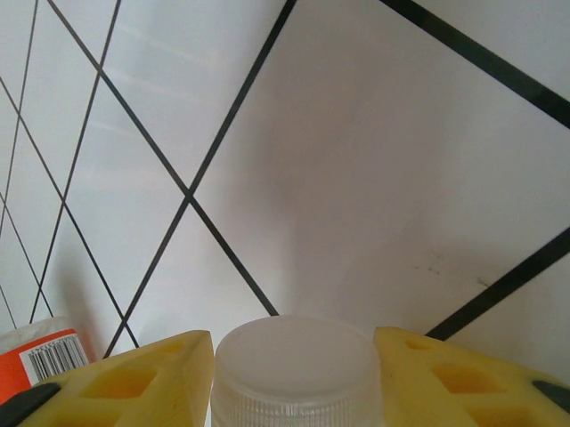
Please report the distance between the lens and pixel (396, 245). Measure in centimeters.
9.7 cm
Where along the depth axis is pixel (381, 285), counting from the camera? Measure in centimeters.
10.1 cm
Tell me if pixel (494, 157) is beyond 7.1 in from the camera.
No
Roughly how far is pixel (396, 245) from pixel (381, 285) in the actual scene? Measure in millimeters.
13 mm
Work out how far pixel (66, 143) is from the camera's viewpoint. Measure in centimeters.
22.8 cm
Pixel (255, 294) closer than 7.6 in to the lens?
Yes
